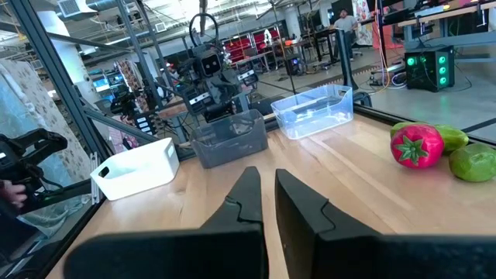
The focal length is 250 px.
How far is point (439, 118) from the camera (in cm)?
245.2
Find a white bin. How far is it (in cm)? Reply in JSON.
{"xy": [129, 174], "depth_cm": 61.3}
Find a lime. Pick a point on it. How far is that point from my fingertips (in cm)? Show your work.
Where the fingertips would meet: pixel (271, 181), depth ≈ 10.9 cm
Lime: pixel (473, 159), depth ≈ 31.8 cm
Forward = object depth - fingertip depth = 31.8 - 10.9 = 20.9 cm
Right of the fingertips ≈ 27.8 cm
Down from the fingertips ≈ 0.8 cm
Total distance = √(forward² + right² + down²) = √(20.9² + 27.8² + 0.8²) = 34.8 cm
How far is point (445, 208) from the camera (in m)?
0.308
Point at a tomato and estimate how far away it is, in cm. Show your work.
Location: (417, 144)
Opposite edges: (417, 124), (417, 167)
Size in pixels = 167 - 124 = 43 px
Real size ≈ 6.7 cm
Distance from the camera = focal length · real size / size in pixels = 250 · 6.7 / 43 = 39.0 cm
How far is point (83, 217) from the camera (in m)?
0.573
